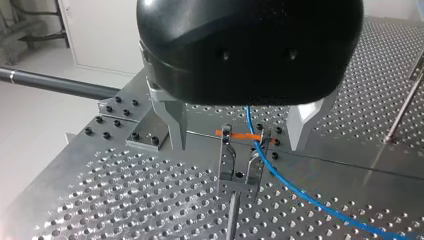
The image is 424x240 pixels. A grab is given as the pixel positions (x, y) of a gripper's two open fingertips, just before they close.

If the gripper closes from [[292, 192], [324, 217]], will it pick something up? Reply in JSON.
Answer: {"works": false, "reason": "too_narrow"}

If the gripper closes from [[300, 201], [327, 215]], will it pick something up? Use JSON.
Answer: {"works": false, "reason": "too_narrow"}

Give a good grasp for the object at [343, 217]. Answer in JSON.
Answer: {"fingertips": [[307, 217], [319, 200]]}

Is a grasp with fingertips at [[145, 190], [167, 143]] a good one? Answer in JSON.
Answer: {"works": false, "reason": "misses"}

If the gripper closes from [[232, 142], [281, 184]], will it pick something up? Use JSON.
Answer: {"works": true}

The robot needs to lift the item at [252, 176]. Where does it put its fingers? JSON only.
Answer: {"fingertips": [[206, 155], [279, 168]]}

